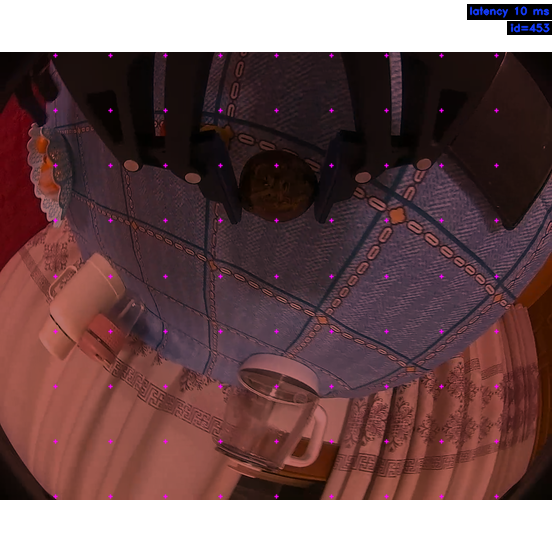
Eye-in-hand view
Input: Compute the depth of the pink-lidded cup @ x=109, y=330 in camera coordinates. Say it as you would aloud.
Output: thirty centimetres
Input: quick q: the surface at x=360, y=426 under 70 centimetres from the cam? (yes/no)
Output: yes
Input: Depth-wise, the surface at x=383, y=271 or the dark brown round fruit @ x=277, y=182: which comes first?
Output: the dark brown round fruit @ x=277, y=182
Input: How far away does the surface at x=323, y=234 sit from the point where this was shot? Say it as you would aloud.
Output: fifteen centimetres
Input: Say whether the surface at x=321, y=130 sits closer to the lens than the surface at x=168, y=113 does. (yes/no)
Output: no
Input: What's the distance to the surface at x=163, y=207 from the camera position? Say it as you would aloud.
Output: eighteen centimetres
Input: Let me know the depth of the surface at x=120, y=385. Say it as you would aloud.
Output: thirty-eight centimetres
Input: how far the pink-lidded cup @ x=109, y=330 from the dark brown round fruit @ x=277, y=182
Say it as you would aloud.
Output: forty centimetres
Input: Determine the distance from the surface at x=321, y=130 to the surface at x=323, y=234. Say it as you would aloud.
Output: seven centimetres
